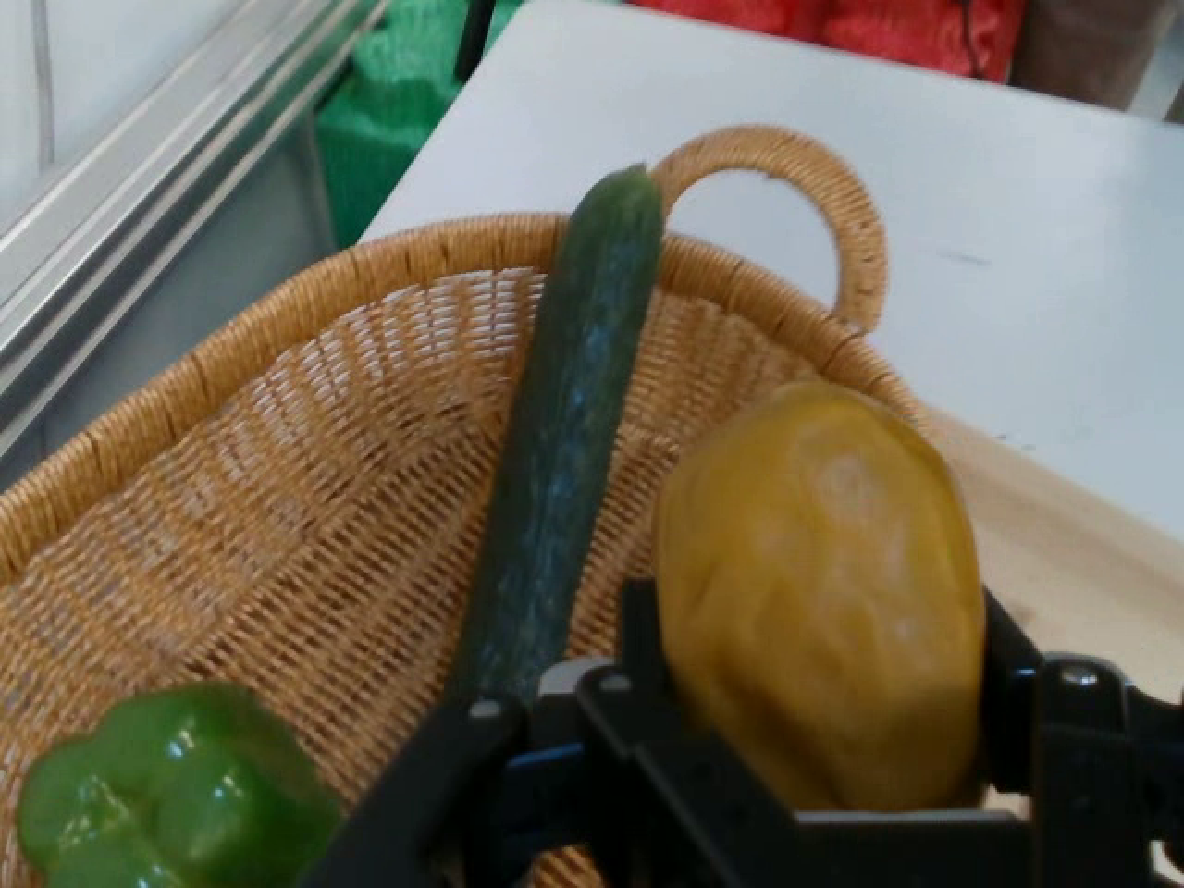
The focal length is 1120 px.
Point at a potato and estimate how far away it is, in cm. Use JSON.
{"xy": [826, 587], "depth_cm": 15.3}
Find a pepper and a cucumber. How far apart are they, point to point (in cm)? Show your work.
Pepper: at (167, 798), depth: about 27.2 cm
Cucumber: at (565, 426), depth: about 37.5 cm
Offset in the image plane: about 13.1 cm
Depth offset = 37.5 - 27.2 = 10.3 cm
Distance = sqrt(offset in the image plane^2 + depth offset^2) = sqrt(13.1^2 + 10.3^2) = 16.7 cm
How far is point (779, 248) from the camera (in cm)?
57.8
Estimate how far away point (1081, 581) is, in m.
0.438
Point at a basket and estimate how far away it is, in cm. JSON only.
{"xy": [278, 480], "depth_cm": 41.7}
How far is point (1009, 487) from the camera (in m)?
0.465
